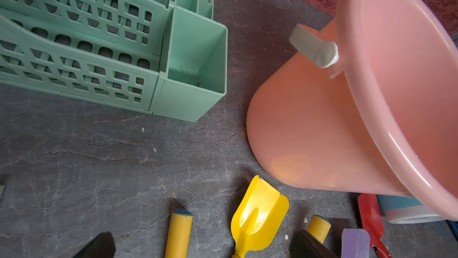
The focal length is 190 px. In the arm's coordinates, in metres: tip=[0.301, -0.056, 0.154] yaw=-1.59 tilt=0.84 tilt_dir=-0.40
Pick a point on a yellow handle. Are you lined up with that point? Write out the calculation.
Yellow handle: at (181, 216)
Going straight down, the gripper lands at: (156, 214)
Gap right in the picture ≈ 0.024 m
Gap up in the picture ≈ -0.002 m
Picture right, in the arm's axes = (cos(yaw), sin(yaw)) = (cos(-1.59), sin(-1.59)) = (-0.019, -1.000)
Picture up, in the arm's axes = (-sin(yaw), cos(yaw)) = (1.000, -0.019)
Move = gap right * picture right + gap up * picture up = 0.024 * (-0.019, -1.000) + (-0.002) * (1.000, -0.019) = (-0.002, -0.024) m
New position = tip + move = (0.301, -0.056) + (-0.002, -0.024) = (0.299, -0.080) m
Length of the move = sqrt((-0.002)^2 + (-0.024)^2) = 0.024 m
Lined up (within 0.02 m)? 0.024 >= 0.02, so no
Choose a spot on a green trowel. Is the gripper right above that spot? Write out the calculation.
Green trowel: at (319, 226)
Going straight down, the gripper lands at: (156, 214)
Gap right in the picture ≈ 0.230 m
Gap up in the picture ≈ -0.023 m
Picture right, in the arm's axes = (cos(yaw), sin(yaw)) = (cos(-1.59), sin(-1.59)) = (-0.019, -1.000)
Picture up, in the arm's axes = (-sin(yaw), cos(yaw)) = (1.000, -0.019)
Move = gap right * picture right + gap up * picture up = 0.230 * (-0.019, -1.000) + (-0.023) * (1.000, -0.019) = (-0.027, -0.230) m
New position = tip + move = (0.301, -0.056) + (-0.027, -0.230) = (0.274, -0.286) m
Length of the move = sqrt((-0.027)^2 + (-0.230)^2) = 0.232 m
Lined up (within 0.02 m)? 0.232 >= 0.02, so no
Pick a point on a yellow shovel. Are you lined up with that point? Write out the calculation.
Yellow shovel: at (262, 208)
Going straight down, the gripper lands at: (156, 214)
Gap right in the picture ≈ 0.149 m
Gap up in the picture ≈ 0.002 m
Picture right, in the arm's axes = (cos(yaw), sin(yaw)) = (cos(-1.59), sin(-1.59)) = (-0.019, -1.000)
Picture up, in the arm's axes = (-sin(yaw), cos(yaw)) = (1.000, -0.019)
Move = gap right * picture right + gap up * picture up = 0.149 * (-0.019, -1.000) + 0.002 * (1.000, -0.019) = (-0.001, -0.149) m
New position = tip + move = (0.301, -0.056) + (-0.001, -0.149) = (0.300, -0.205) m
Length of the move = sqrt((-0.001)^2 + (-0.149)^2) = 0.149 m
Lined up (within 0.02 m)? 0.149 >= 0.02, so no
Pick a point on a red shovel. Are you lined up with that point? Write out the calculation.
Red shovel: at (367, 200)
Going straight down, the gripper lands at: (156, 214)
Gap right in the picture ≈ 0.396 m
Gap up in the picture ≈ 0.008 m
Picture right, in the arm's axes = (cos(yaw), sin(yaw)) = (cos(-1.59), sin(-1.59)) = (-0.019, -1.000)
Picture up, in the arm's axes = (-sin(yaw), cos(yaw)) = (1.000, -0.019)
Move = gap right * picture right + gap up * picture up = 0.396 * (-0.019, -1.000) + 0.008 * (1.000, -0.019) = (0.000, -0.396) m
New position = tip + move = (0.301, -0.056) + (0.000, -0.396) = (0.301, -0.452) m
Length of the move = sqrt(0.000^2 + (-0.396)^2) = 0.396 m
Lined up (within 0.02 m)? 0.396 >= 0.02, so no
